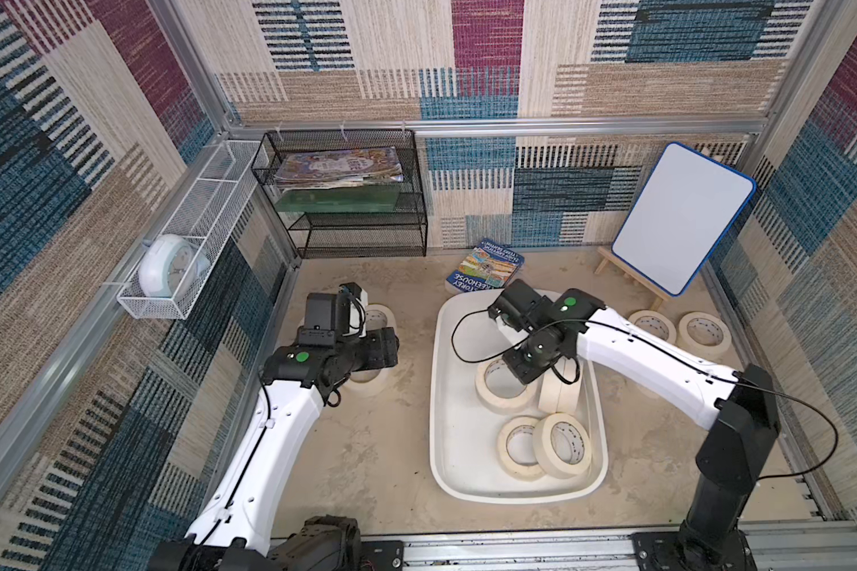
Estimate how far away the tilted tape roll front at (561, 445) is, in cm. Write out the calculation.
Real span ≈ 12.1 cm
Endpoints: (561, 412), (561, 478)
Span in the image = 478 - 412 = 66 px
Focal length ≈ 430 px
Depth = focal length · real span / span in the image = 430 · 12.1 / 66 = 78.8 cm
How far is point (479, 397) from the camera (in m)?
0.780
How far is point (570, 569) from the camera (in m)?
0.742
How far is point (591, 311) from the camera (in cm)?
57.4
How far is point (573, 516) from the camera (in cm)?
79.8
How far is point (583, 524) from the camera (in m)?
0.790
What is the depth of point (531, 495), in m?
0.819
